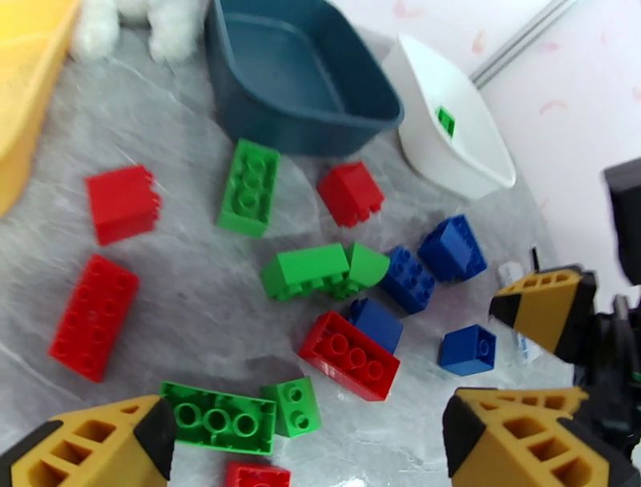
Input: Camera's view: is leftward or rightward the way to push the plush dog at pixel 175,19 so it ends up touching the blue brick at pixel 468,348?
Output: rightward
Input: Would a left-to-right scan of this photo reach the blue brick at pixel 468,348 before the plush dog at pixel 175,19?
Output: no
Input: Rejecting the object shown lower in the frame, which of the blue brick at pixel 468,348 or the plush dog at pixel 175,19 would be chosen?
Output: the plush dog
